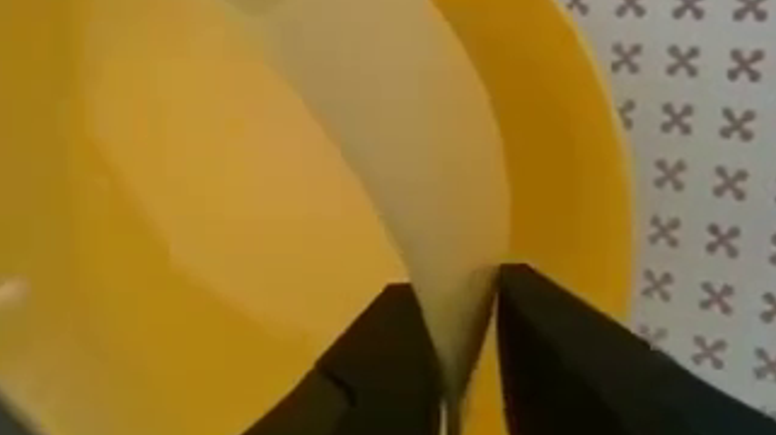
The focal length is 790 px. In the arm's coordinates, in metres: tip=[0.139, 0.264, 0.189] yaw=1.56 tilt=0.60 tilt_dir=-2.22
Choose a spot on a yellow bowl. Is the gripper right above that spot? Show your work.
Yellow bowl: at (151, 88)
Going straight down, the gripper lands at: (578, 245)
Error right in the picture ≈ -0.071 m
Error up in the picture ≈ 0.032 m
Picture right, in the arm's axes = (cos(yaw), sin(yaw)) = (cos(1.56), sin(1.56)) = (0.011, 1.000)
Picture up, in the arm's axes = (-sin(yaw), cos(yaw)) = (-1.000, 0.011)
Move = error right × picture right + error up × picture up = -0.071 × (0.011, 1.000) + 0.032 × (-1.000, 0.011) = (-0.033, -0.071) m
New position = tip + move = (0.139, 0.264) + (-0.033, -0.071) = (0.106, 0.193) m
Length of the move = √((-0.033)² + (-0.071)²) = 0.078 m
Lined up (within 0.02 m)? 0.078 ≥ 0.02, so no
